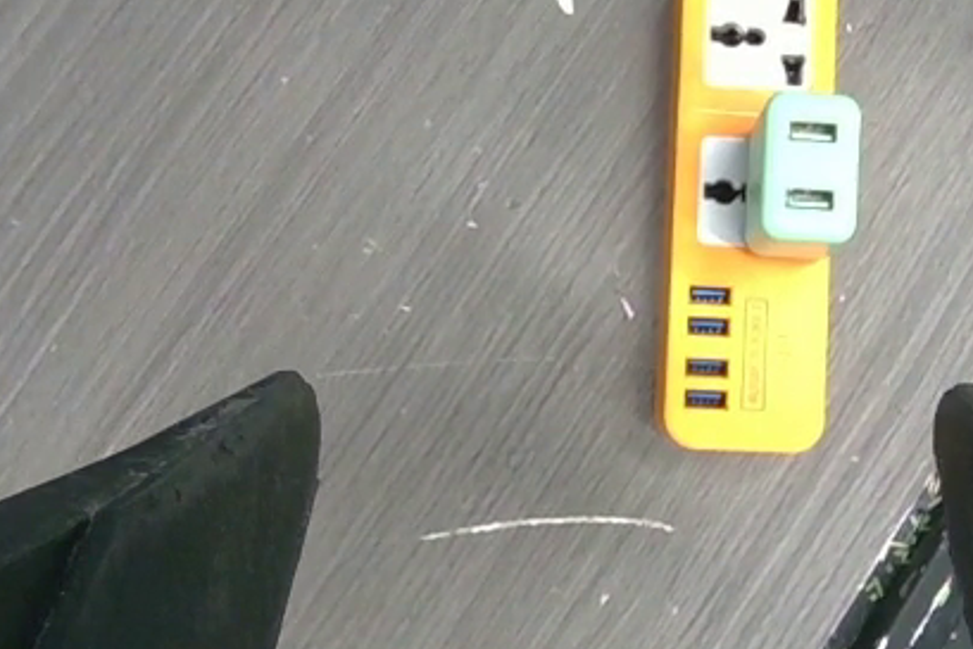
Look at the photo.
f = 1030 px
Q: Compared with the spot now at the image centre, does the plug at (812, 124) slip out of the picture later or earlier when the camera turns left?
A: Earlier
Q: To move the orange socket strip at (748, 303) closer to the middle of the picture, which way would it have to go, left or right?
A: Left
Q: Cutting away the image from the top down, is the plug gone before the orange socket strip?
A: Yes
